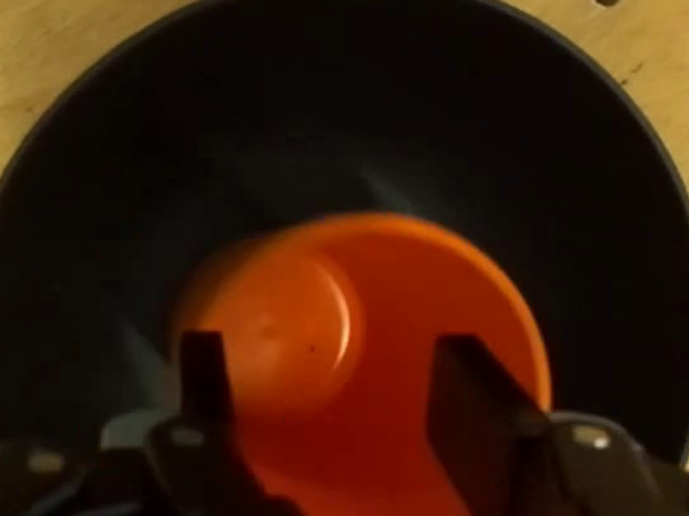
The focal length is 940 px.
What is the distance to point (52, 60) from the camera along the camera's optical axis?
0.829ft

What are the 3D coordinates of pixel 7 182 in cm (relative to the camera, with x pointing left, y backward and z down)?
(7.5, -20.2, -1.7)

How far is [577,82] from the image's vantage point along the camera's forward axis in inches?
9.80

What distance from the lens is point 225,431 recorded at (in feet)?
0.42

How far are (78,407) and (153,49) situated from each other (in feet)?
0.32

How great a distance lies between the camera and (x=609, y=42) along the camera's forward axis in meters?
0.29

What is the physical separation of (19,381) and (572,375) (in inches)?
6.03

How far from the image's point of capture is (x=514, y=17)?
0.775 ft

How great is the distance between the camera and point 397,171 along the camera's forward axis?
27.6 cm

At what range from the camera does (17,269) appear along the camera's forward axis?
219 mm

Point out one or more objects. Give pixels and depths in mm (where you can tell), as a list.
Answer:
- bowl (328,74): 253 mm
- cup (392,302)

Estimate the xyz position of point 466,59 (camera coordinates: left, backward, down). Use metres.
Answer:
(-0.030, -0.251, -0.050)

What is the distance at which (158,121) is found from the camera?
23.4 centimetres

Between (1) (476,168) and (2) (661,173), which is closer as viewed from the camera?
(2) (661,173)

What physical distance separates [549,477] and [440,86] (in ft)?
0.50

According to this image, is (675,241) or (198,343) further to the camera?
(675,241)

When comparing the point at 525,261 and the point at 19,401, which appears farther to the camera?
the point at 525,261

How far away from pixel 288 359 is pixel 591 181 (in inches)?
3.68
